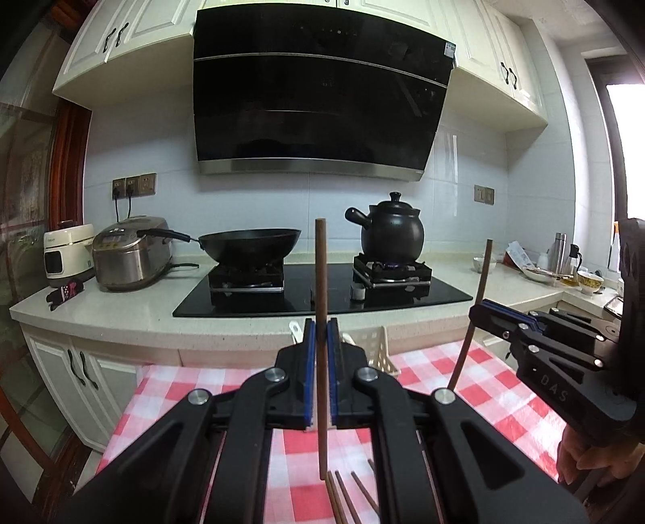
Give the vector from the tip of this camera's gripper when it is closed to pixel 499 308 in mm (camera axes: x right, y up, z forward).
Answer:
(131, 3, 16)

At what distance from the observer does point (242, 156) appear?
2.633ft

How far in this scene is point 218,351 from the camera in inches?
18.08

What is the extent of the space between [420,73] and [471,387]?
96.2cm

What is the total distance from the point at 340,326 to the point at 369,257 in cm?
33.7

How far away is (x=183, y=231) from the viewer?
3.049ft

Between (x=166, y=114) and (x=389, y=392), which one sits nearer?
(x=389, y=392)

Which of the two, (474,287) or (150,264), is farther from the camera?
(474,287)

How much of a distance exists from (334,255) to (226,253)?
0.529 m

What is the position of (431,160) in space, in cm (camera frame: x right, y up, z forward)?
(53.7, 51.1, 105.0)

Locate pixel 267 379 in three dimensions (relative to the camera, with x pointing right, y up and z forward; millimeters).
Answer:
(-17, -36, 71)

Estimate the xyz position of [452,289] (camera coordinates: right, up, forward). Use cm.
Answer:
(40.5, -7.5, 69.3)

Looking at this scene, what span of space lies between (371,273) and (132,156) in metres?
1.123

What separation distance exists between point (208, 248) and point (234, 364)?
0.318m

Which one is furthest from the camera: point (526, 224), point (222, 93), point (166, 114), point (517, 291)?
point (526, 224)

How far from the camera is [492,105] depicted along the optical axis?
0.801 meters

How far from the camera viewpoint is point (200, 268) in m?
0.906

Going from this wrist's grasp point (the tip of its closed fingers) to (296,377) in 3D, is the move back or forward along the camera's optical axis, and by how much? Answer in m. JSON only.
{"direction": "back", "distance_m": 0.054}

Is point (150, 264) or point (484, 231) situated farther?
point (484, 231)

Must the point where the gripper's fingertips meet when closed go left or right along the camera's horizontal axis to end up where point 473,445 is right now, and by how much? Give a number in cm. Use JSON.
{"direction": "right", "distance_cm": 4.1}

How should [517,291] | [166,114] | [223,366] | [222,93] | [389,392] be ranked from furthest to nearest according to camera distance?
[166,114] > [517,291] > [222,93] > [223,366] > [389,392]

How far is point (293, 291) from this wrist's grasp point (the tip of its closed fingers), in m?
0.553

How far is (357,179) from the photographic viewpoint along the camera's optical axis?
1014 mm

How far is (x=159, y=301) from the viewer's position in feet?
1.843

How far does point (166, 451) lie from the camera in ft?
0.136

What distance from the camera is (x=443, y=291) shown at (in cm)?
67.6

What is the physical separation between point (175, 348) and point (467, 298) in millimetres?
742
